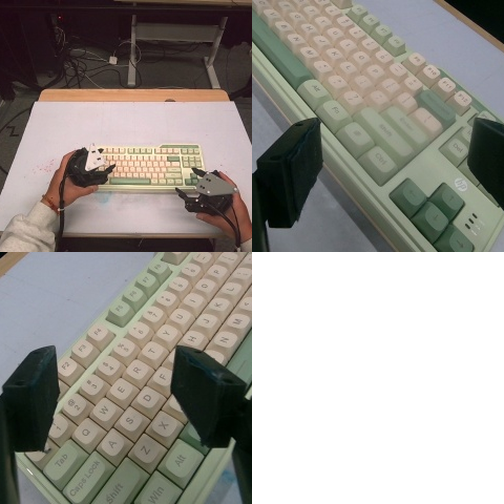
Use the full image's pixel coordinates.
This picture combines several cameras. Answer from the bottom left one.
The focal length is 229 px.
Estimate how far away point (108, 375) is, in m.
0.165
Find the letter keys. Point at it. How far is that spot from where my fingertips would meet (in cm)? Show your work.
Where the fingertips would meet: pixel (114, 368), depth ~ 10.8 cm
Letter keys: pixel (154, 346), depth ~ 17.0 cm
Ahead = object depth - fingertip depth = 17.0 - 10.8 = 6.2 cm
Right of the fingertips ~ 3.3 cm
Down from the fingertips ~ -1.9 cm
Distance = sqrt(ahead**2 + right**2 + down**2) = sqrt(6.2**2 + 3.3**2 + (-1.9)**2) = 7.3 cm
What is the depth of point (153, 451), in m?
0.134
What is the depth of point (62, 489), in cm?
14.2
